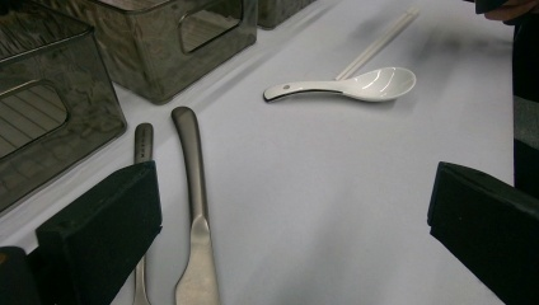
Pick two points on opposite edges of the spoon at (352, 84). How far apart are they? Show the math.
True size ≈ 12.1 cm
Endpoints: (276, 85), (413, 84)
Size in the image = sqrt((413 - 276)^2 + (85 - 84)^2) = 137 px
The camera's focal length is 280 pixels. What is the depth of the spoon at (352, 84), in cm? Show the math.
Depth = focal length * true size / size in the image = 280 * 12.1 / 137 = 24.7 cm
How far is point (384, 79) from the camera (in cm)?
25.4
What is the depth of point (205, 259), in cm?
15.2
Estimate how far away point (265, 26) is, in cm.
33.7
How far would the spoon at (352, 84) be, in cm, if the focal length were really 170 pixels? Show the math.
Depth = focal length * true size / size in the image = 170 * 12.1 / 137 = 15.0 cm
